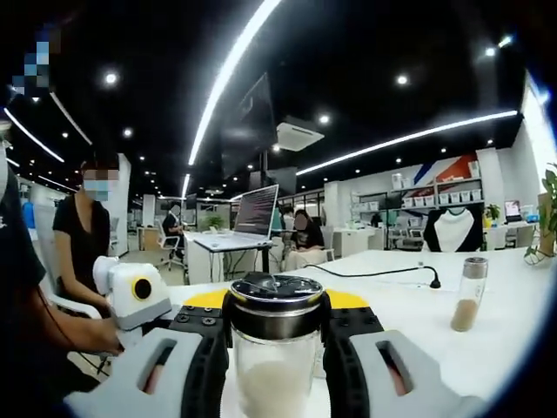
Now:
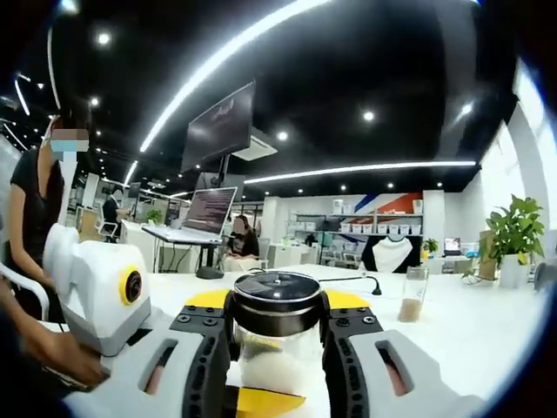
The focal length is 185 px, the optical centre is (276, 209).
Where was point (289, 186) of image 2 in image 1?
[345, 168]
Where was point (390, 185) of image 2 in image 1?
[443, 150]
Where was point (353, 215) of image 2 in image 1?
[414, 188]
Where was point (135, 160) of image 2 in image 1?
[186, 174]
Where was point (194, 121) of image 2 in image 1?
[225, 126]
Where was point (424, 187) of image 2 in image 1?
[476, 147]
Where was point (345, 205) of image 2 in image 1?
[403, 179]
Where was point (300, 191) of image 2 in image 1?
[357, 171]
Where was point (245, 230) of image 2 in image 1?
[306, 221]
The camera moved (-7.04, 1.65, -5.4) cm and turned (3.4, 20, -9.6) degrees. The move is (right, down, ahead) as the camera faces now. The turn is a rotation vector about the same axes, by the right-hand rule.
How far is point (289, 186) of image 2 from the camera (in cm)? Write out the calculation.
Match in image 1: (345, 168)
Lens distortion: small
With the camera's turn undone = (345, 168) rotated by (-3.4, -20, 9.6) degrees = (282, 188)
Shift in x = 282 - 289 = -7 px, too small to triangulate
Estimated depth ≈ 594.5 cm
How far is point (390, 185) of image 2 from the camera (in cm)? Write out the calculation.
Match in image 1: (443, 150)
Lens distortion: too large to triangulate
Estimated depth ≈ 454.6 cm
